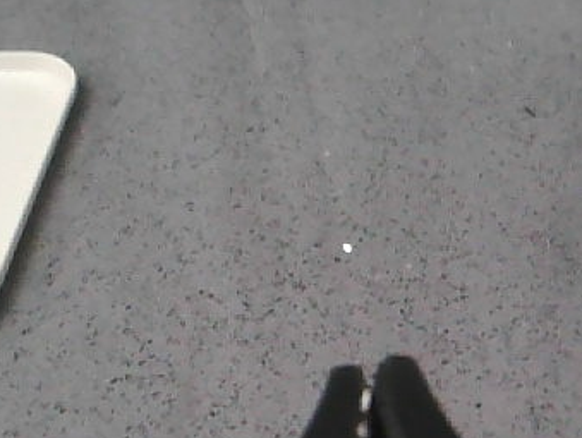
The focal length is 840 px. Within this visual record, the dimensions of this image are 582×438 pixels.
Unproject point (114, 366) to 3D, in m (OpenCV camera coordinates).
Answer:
(-0.074, 0.062, 0.368)

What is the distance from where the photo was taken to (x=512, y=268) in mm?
395

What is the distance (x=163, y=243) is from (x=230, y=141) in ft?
0.269

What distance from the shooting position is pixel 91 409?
0.354 meters

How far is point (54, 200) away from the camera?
0.445m

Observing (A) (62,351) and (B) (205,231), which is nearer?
(A) (62,351)

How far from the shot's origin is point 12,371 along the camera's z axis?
0.369 metres

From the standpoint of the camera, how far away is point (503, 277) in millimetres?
391

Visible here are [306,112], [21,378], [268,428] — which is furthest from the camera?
[306,112]

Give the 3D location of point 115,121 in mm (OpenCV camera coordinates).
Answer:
(-99, -56, 490)

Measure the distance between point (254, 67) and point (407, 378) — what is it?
0.434 meters

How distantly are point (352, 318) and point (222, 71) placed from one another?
209mm

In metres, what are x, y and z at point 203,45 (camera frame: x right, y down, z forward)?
(-0.056, -0.111, 0.545)

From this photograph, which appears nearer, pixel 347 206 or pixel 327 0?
pixel 347 206

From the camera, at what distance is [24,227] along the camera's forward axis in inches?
16.97

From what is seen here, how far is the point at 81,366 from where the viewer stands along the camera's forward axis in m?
0.369

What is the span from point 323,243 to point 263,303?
4.6 cm

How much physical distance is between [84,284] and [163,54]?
0.192 meters

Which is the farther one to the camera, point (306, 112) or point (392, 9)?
point (392, 9)

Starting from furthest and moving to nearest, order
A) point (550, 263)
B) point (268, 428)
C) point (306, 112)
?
point (306, 112)
point (550, 263)
point (268, 428)

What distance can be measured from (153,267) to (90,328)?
4.2cm

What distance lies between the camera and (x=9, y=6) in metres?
0.588

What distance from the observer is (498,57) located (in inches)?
20.56
